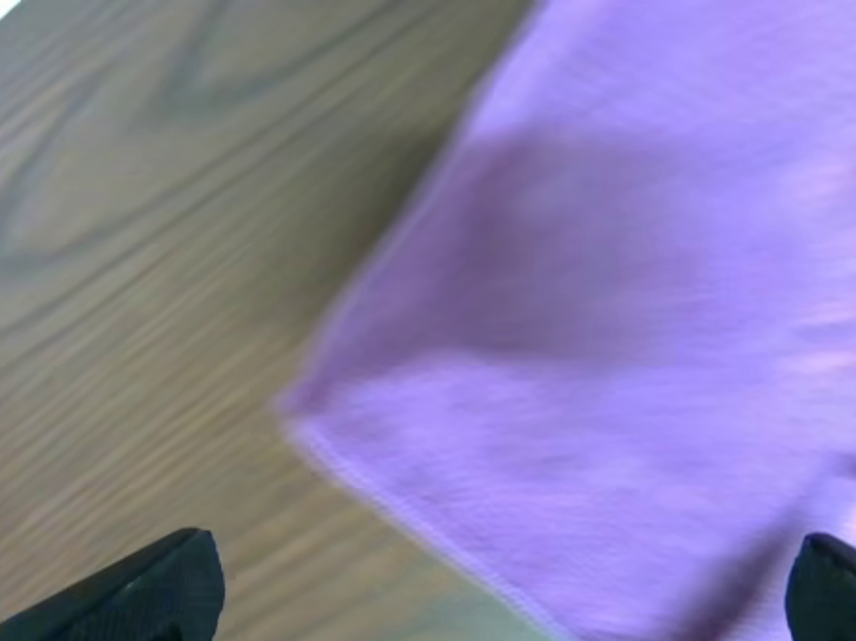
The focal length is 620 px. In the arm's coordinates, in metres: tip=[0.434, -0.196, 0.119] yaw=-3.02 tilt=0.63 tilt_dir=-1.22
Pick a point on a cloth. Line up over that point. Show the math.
Cloth: pixel (715, 327)
Going straight down, the gripper lands at: (553, 497)
Error right in the image ≈ 0.058 m
Error up in the image ≈ 0.059 m
Image right, in the arm's axes = (cos(yaw), sin(yaw)) = (cos(-3.02), sin(-3.02)) = (-0.993, -0.121)
Image up, in the arm's axes = (-sin(yaw), cos(yaw)) = (0.121, -0.993)
Move = error right × image right + error up × image up = 0.058 × (-0.993, -0.121) + 0.059 × (0.121, -0.993) = (-0.050, -0.066) m
Target = tip + move = (0.434, -0.196) + (-0.050, -0.066) = (0.384, -0.262) m
Distance to move = √((-0.050)² + (-0.066)²) = 0.083 m
Lined up already (within 0.02 m)? 0.083 ≥ 0.02, so no
